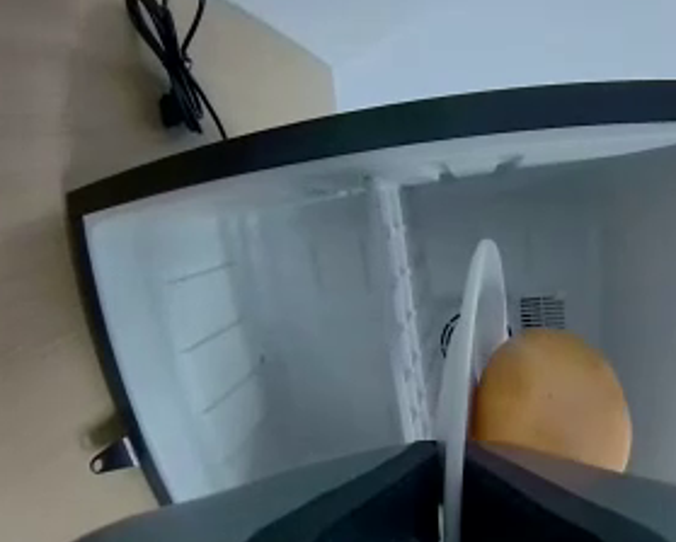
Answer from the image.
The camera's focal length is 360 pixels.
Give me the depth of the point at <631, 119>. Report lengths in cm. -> 12.2 cm
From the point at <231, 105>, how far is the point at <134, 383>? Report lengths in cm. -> 36.2 cm
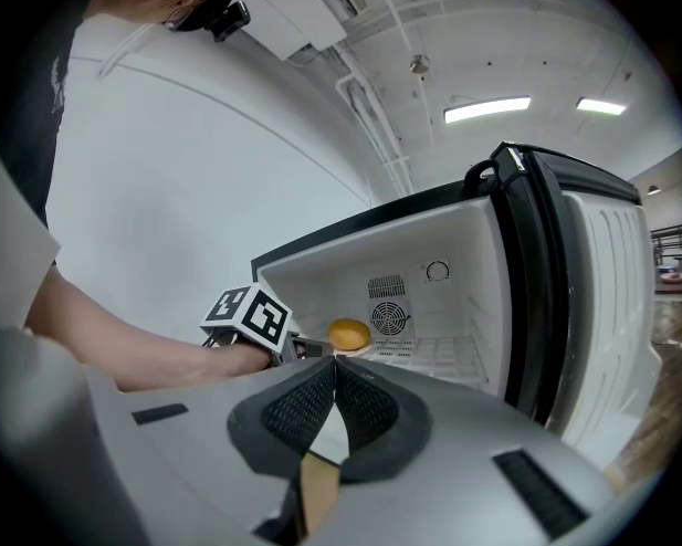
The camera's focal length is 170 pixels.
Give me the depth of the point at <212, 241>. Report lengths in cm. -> 47.6 cm
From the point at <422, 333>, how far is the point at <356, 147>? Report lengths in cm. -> 250.7 cm
